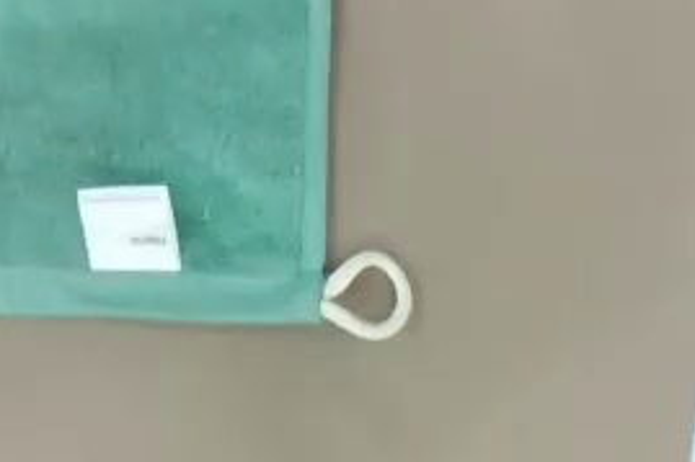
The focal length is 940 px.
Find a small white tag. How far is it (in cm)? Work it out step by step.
Position in the image: (127, 223)
Edge pixels: (129, 187), (129, 269)
Size in pixels = 269 - 187 = 82 px
Actual size ≈ 2.9 cm
Depth = focal length · actual size / size in pixels = 940 · 2.9 / 82 = 33.2 cm
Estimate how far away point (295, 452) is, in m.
0.332
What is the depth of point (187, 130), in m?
0.313
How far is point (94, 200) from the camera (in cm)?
32.0
